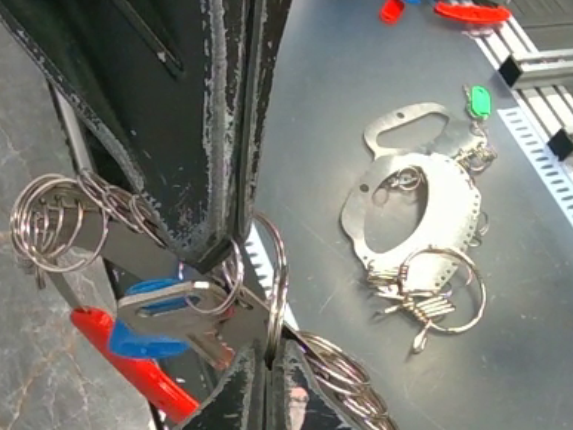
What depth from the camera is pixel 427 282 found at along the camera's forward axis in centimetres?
56.4

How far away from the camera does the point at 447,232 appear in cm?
60.1

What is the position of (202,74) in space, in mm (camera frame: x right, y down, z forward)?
(-16, -27, 127)

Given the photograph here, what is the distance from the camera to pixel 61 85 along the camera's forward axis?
141 mm

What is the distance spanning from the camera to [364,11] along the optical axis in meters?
0.776

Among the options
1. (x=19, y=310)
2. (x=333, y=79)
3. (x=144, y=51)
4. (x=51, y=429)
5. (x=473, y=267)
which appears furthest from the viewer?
(x=333, y=79)

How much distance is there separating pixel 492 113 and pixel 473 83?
4.5 cm

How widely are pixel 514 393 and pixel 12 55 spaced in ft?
1.765

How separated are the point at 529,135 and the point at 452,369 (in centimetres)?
32.7

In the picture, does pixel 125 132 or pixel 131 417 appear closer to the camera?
pixel 125 132

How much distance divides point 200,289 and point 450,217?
0.489 metres

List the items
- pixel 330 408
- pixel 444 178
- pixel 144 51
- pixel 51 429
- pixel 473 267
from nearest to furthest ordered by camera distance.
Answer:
pixel 330 408
pixel 144 51
pixel 51 429
pixel 473 267
pixel 444 178

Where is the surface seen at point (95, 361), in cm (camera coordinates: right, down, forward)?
(-13.8, 10.6, 45.4)

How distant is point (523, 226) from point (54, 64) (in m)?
0.588

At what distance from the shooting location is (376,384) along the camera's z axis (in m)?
0.503

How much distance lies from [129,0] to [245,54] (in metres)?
0.027

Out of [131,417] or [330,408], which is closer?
[330,408]

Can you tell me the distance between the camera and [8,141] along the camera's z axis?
0.541 metres

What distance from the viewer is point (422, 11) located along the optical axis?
31.80 inches

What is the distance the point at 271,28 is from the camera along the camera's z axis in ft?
0.433

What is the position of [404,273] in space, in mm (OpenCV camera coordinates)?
(104, 52, 562)

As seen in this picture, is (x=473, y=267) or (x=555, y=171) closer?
(x=473, y=267)

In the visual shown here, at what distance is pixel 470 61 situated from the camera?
0.778 m
